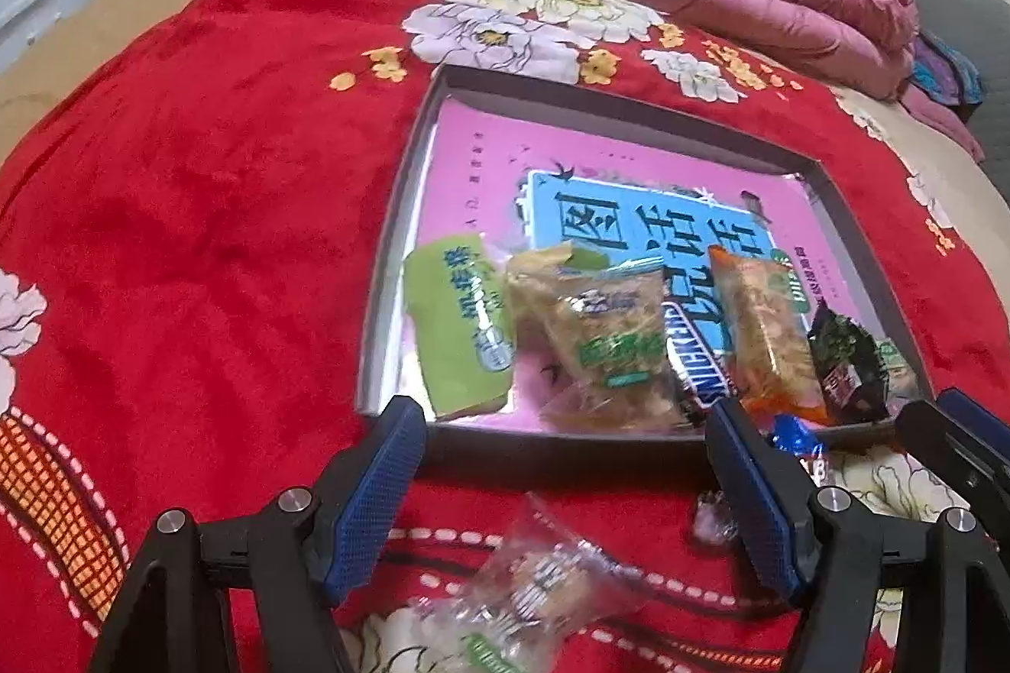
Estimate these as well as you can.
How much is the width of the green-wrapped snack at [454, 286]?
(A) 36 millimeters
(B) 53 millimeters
A
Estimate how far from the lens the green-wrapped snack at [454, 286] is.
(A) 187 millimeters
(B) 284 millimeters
A
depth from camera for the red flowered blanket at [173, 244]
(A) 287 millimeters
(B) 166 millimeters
B
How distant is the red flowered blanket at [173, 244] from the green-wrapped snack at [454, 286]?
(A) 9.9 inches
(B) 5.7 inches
B
